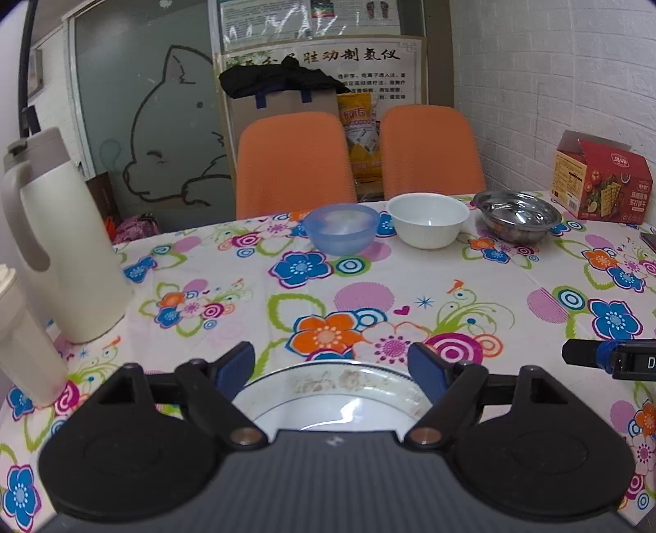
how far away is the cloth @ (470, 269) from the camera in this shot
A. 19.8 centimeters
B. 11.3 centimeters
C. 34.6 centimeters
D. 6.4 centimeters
C

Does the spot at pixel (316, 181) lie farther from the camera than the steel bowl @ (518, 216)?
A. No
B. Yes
B

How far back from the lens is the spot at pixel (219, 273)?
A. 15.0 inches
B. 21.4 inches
A

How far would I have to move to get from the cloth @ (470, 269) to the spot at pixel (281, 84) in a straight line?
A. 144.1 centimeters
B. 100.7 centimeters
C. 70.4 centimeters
B

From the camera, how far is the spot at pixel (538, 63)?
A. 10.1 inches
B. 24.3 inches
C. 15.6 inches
B

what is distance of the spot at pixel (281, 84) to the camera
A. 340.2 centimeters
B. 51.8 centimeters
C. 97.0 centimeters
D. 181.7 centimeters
C

